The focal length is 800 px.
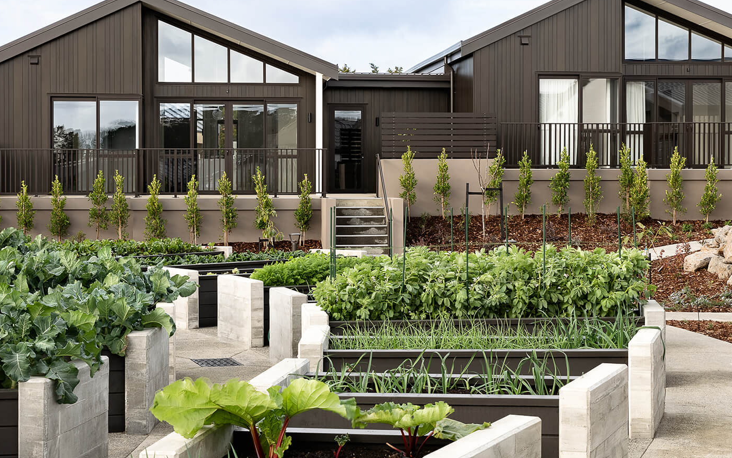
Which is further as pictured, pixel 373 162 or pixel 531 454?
pixel 373 162

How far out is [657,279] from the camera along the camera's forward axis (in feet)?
43.9

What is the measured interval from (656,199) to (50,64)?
1470cm

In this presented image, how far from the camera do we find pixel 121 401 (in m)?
5.52

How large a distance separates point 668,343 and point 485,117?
34.6 feet

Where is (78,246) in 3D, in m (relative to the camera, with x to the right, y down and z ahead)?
(-4.75, 0.28, 13.44)

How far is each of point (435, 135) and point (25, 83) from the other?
9821 mm

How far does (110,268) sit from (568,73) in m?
15.4

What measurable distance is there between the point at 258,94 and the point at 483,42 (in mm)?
5693

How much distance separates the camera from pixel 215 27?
745 inches

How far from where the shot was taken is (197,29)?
19.8 m

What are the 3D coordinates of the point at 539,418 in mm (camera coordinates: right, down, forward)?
(793, 864, 3670)

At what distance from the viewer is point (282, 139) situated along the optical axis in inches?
794

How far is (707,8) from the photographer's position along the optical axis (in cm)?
1876

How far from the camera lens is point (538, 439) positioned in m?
3.49

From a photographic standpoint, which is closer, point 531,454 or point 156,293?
point 531,454

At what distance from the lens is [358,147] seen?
2078 cm

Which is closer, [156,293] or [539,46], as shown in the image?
[156,293]

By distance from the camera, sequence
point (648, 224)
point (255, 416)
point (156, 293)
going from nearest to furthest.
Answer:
1. point (255, 416)
2. point (156, 293)
3. point (648, 224)

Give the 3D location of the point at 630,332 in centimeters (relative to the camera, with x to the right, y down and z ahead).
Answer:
(196, 76, 587)

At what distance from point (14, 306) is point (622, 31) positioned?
709 inches

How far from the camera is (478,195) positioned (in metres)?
18.3

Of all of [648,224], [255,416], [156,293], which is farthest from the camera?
[648,224]
